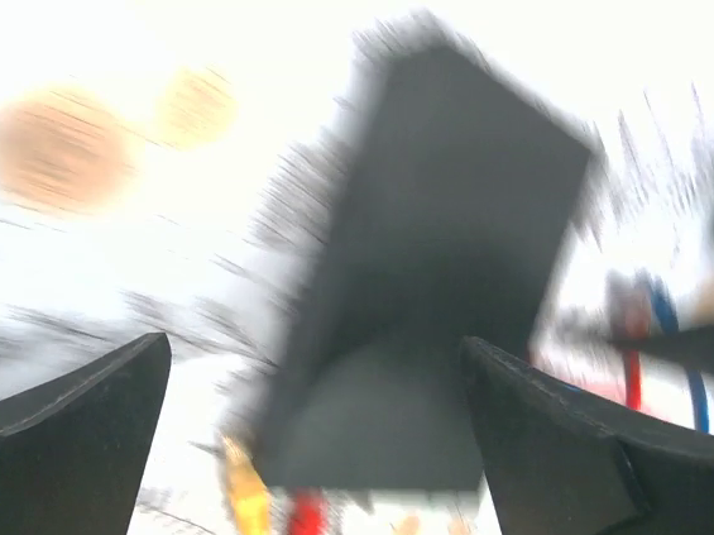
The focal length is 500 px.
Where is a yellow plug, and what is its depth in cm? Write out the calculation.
Pixel: (247, 488)
Edges: (235, 515), (268, 507)
Size in pixels = √((268 - 235)² + (515 - 507)²) = 34 px
Actual size ≈ 1.4 cm
Distance = focal length × actual size / size in pixels = 500 × 1.4 / 34 = 20.6 cm
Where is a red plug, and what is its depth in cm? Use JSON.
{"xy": [306, 526], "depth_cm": 21.4}
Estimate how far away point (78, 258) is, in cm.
15.1
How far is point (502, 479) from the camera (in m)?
0.116
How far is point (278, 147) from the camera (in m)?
0.168
